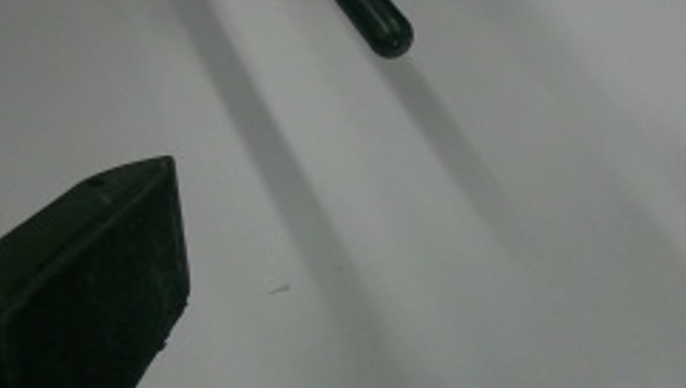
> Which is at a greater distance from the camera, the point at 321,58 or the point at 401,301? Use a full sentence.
In this photo, of the point at 321,58 and the point at 401,301, the more distant one is the point at 321,58.
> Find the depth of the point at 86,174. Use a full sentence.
From the lens, the point at 86,174 is about 22.1 cm away.
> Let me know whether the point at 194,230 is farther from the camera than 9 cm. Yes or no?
yes
